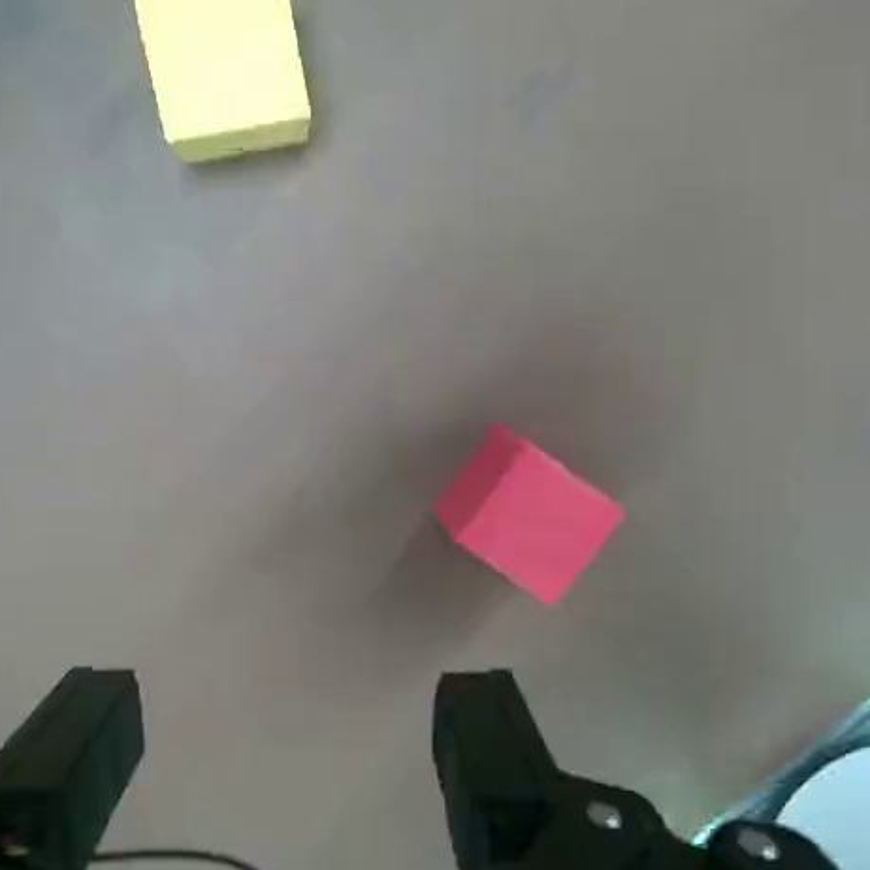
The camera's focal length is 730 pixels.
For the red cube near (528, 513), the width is eight centimetres.
